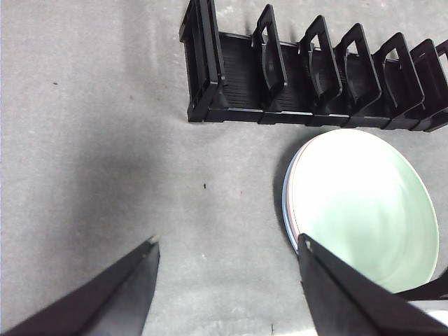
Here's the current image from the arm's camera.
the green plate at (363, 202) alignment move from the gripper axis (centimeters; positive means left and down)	(-17, 11)
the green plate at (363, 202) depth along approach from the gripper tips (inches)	10
